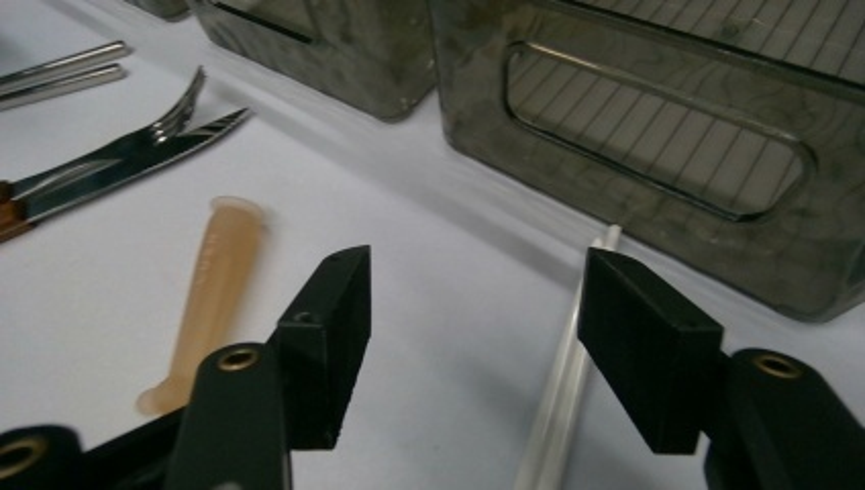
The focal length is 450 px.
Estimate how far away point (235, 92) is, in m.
0.231
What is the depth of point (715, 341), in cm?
6.6
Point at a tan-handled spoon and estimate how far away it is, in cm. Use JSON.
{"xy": [209, 297], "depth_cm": 15.7}
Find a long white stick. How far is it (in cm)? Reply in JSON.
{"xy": [562, 407], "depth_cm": 13.1}
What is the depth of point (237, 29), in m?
0.225
